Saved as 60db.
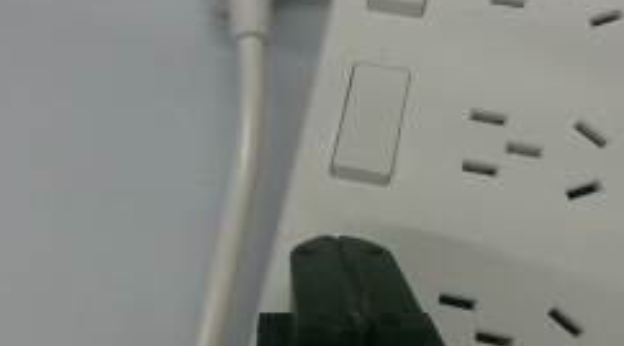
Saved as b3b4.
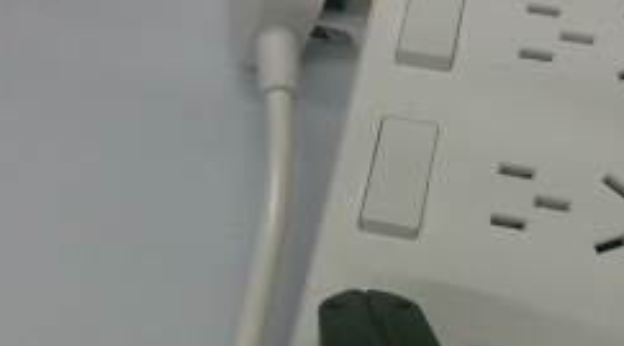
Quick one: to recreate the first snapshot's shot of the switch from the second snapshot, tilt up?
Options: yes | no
no
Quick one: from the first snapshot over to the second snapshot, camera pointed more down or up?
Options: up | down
up
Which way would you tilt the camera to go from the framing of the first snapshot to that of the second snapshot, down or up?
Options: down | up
up
